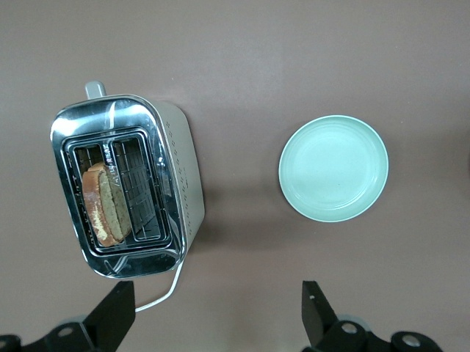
To push the toaster off the farther of the photo's left and right edges, which side of it do I poke, left or right?
a: right
b: left
=> b
Pushing the toaster rightward: does that bring it nearer the image centre?
a: yes
b: no
=> a
To get the pale green plate near 333,164 more centred, should the arm rotate the camera a bit right?
a: yes
b: no
=> a
